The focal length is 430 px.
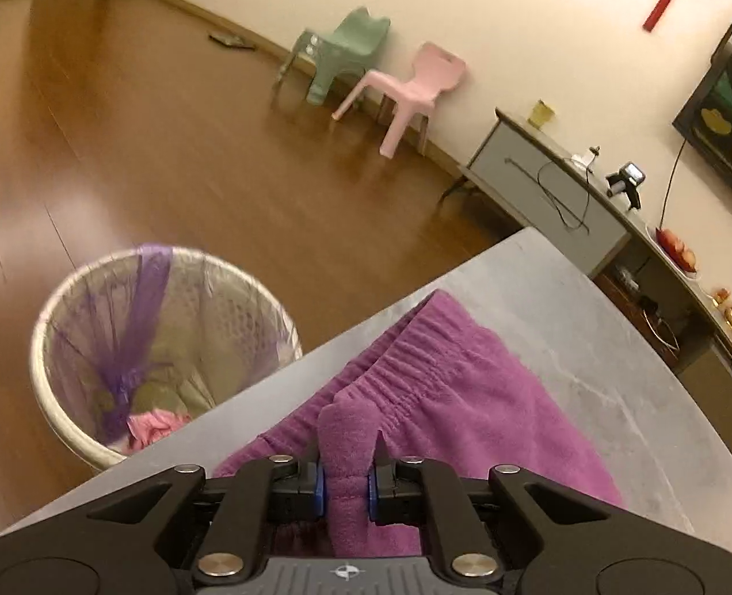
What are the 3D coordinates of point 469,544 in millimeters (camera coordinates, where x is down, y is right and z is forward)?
(40, 18, 62)

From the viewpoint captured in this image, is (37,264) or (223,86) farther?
(223,86)

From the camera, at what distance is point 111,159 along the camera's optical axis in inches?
44.10

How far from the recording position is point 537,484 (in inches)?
3.27

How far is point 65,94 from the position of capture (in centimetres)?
129.3

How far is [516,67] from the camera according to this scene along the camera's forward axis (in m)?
1.690

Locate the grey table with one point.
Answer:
(612,355)

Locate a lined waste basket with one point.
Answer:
(163, 350)

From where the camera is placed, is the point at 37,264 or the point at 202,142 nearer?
the point at 37,264

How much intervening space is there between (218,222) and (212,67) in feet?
4.627

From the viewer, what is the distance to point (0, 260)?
723mm

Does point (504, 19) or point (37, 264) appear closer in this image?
point (37, 264)

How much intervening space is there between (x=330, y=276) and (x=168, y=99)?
44.12 inches

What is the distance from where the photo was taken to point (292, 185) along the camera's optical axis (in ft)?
4.600

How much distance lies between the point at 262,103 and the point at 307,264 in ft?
3.613

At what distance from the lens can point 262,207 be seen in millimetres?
1248

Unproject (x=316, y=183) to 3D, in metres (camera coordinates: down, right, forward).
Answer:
(-0.399, -0.170, 1.470)

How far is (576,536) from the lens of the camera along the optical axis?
0.060 m

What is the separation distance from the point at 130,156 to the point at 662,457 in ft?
4.779
